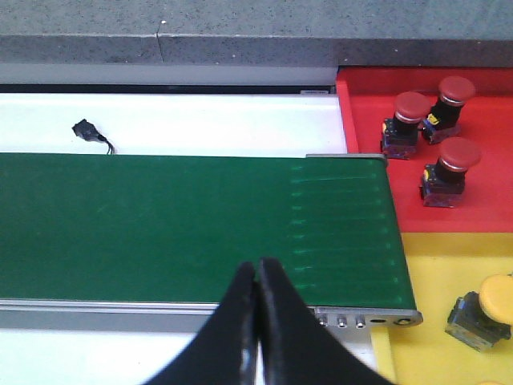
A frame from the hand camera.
- wrist-cam TCP alignment to the yellow tray @ (432, 336): 15 cm to the right, 18 cm down.
- Vertical end effector aim correction toward the lowest yellow button @ (483, 311) (wrist cam): Down.
- L/R of the lowest yellow button @ (483, 311) w.r.t. gripper: Right.
- jaw tips to the yellow tray @ (432, 336) forward along the tool axis: 18 cm.
